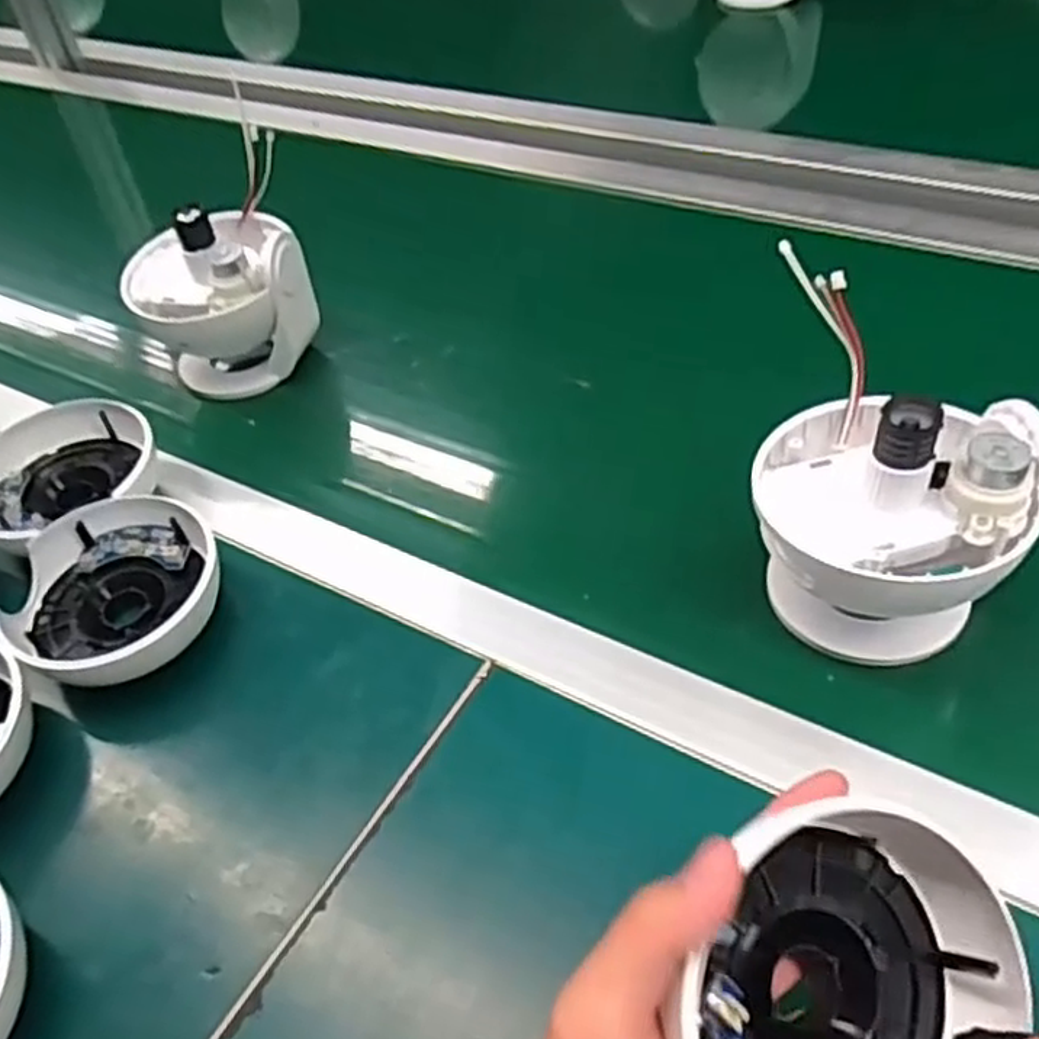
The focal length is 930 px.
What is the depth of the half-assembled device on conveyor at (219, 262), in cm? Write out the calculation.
Edge pixels: (235, 82), (215, 400)
True size ≈ 22.2 cm
Apparent size = √((235 − 215)² + (400 − 82)²) = 319 px
Distance from the camera = focal length × true size ÷ apparent size = 930 × 22.2 ÷ 319 = 64.7 cm
